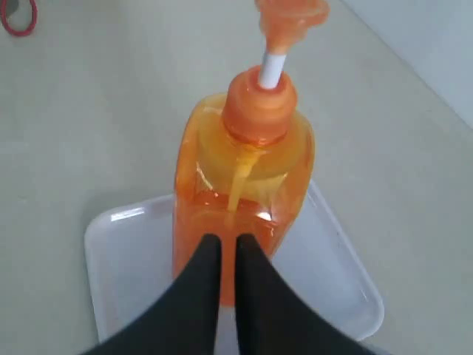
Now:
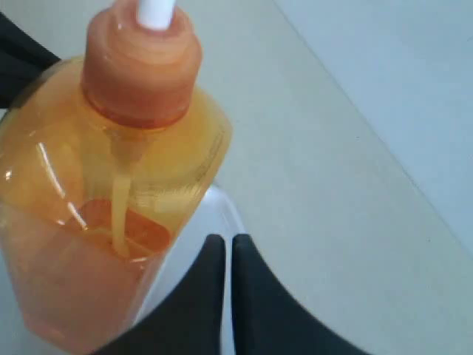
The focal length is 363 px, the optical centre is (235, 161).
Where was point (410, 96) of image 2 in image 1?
out of view
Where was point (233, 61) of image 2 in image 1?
[298, 58]
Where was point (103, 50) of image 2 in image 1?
[237, 104]
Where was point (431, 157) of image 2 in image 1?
out of view
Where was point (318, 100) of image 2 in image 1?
[383, 85]
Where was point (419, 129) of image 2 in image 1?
out of view
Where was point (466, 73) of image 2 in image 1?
out of view
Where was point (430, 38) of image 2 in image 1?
out of view
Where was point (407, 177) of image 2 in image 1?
out of view
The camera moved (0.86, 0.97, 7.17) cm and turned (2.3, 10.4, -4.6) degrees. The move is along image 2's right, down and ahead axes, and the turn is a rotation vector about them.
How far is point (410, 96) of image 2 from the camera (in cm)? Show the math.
In image 1: out of view, so can't triangulate
Depth ~ 52.5 cm
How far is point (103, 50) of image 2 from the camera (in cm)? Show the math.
In image 1: (237, 104)
Lens distortion: small
Corrected for the turn = (237, 104) rotated by (-2.3, -10.4, 4.6) degrees = (175, 116)
Parallax in x = 175 - 103 = 72 px
Pixels from centre = 175 - 235 = -60 px
Depth = (focal length * move right - pixels from centre * move ahead) / parallax = (363 * 0.86 - (-60) * 7.17) / 72 = (312.18 - (-430.2)) / 72 = 742.38 / 72 = 10.3 cm
